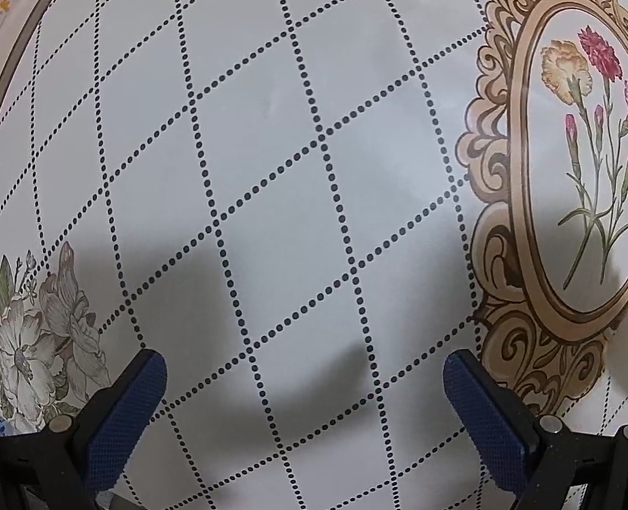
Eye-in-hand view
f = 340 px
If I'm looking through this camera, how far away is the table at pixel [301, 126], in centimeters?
14.9 cm
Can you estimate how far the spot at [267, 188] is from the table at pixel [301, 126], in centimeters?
3.3 cm
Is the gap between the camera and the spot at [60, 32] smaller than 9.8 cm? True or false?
false
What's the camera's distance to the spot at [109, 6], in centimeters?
14.1 cm
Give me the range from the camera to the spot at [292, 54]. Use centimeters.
14.6 cm
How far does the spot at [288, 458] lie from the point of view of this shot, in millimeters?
162 mm
